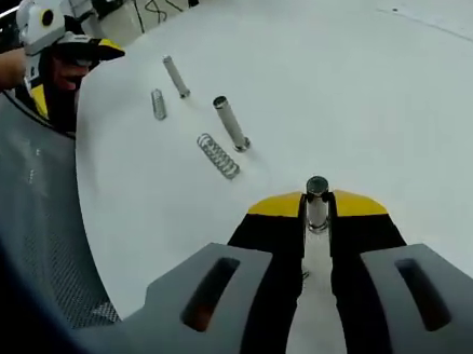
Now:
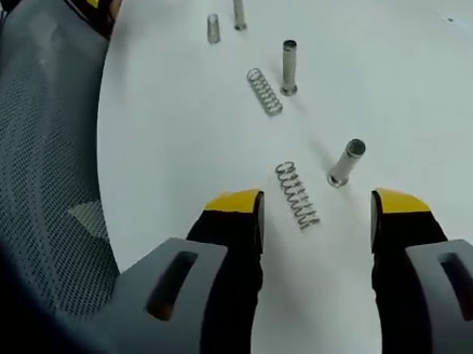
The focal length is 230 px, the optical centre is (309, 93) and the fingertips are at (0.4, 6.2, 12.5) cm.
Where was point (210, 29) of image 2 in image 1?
[155, 106]
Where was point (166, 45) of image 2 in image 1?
[122, 134]
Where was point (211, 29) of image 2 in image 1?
[156, 106]
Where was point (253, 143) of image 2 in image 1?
[220, 210]
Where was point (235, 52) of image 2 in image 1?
[184, 121]
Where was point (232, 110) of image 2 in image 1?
[193, 183]
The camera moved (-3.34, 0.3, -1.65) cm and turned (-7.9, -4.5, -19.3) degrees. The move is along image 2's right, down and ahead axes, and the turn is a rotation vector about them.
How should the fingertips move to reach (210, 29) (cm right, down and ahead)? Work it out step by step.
Match in image 1: (155, 106)
Lens distortion: too large to triangulate
Depth ≈ 26.6 cm
Right of the camera ≈ -12.8 cm
Down from the camera ≈ -8.2 cm
From the fingertips = (right, down, depth) − fingertips = (-12.8, -8.2, 26.6) − (0.4, 6.2, 12.5) = (-13.2, -14.4, 14.1) cm
Would closing now pinch that exact spot? no
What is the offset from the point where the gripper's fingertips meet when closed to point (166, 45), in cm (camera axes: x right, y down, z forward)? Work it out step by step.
Match in image 1: (122, 134)
Lens distortion: too large to triangulate
Depth ≈ 25.5 cm
Right of the camera ≈ -18.8 cm
Down from the camera ≈ -6.3 cm
From the fingertips = (right, down, depth) − fingertips = (-18.8, -6.3, 25.5) − (0.4, 6.2, 12.5) = (-19.2, -12.5, 13.0) cm
Would closing now pinch that exact spot? no
